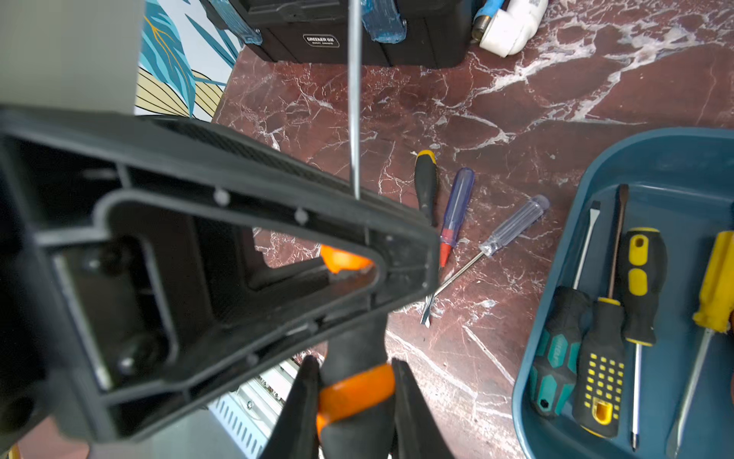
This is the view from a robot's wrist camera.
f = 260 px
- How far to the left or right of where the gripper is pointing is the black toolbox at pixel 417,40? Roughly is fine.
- That's 63 mm right.
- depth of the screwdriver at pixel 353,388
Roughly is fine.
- Its depth is about 73 mm.
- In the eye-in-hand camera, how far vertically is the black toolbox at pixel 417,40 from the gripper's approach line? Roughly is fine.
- Around 133 mm up, I think.
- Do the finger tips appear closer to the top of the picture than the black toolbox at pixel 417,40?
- No.
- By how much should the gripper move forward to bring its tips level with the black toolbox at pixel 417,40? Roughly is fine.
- 291 mm or so.
